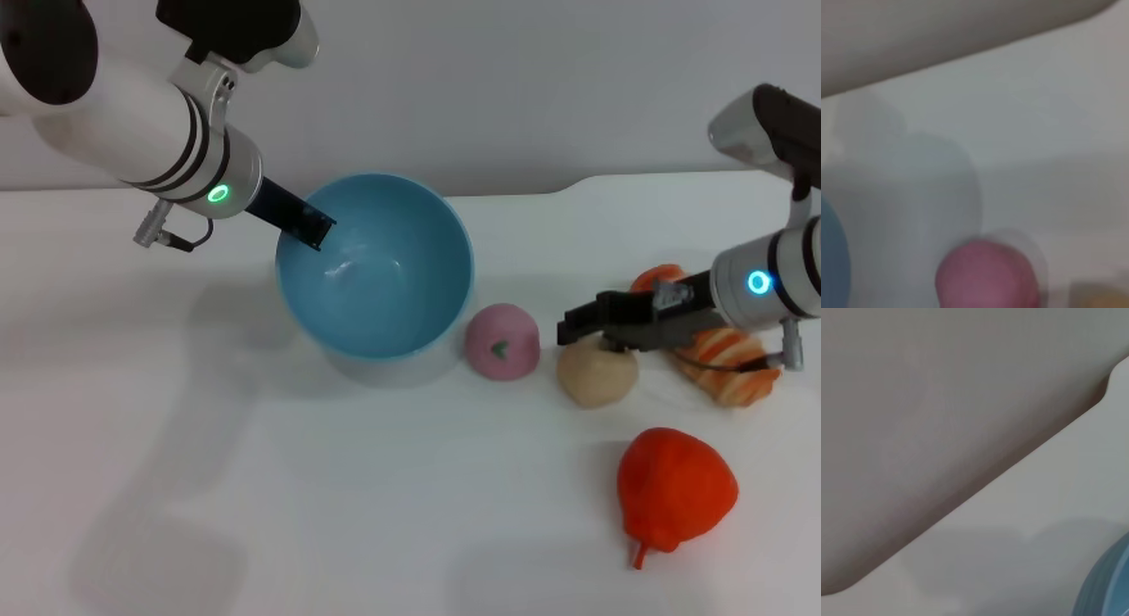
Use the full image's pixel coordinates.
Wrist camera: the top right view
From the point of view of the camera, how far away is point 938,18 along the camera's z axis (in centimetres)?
33.8

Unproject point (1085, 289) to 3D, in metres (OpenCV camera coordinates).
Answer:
(0.064, 0.079, 0.228)

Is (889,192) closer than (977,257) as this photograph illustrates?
No

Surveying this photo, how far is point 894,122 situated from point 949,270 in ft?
0.574

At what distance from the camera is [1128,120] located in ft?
0.828

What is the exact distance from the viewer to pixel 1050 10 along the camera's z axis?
32.6 cm

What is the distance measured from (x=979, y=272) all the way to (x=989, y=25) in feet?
0.728

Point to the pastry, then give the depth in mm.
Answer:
(1105, 297), 217 mm

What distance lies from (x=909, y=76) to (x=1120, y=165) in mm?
212

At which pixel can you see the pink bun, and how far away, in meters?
(985, 276), 0.211 meters

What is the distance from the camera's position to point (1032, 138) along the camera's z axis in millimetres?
281

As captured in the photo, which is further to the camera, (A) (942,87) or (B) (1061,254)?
(A) (942,87)

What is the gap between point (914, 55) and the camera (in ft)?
1.272

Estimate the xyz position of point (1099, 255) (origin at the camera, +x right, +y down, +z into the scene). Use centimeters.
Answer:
(7.3, 6.0, 23.1)

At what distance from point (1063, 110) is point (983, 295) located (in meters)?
0.140

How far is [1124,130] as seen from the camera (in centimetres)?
25.1

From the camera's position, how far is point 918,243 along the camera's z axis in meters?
0.296

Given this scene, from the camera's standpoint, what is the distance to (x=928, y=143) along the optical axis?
32.8 centimetres

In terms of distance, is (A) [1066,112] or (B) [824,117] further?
(B) [824,117]
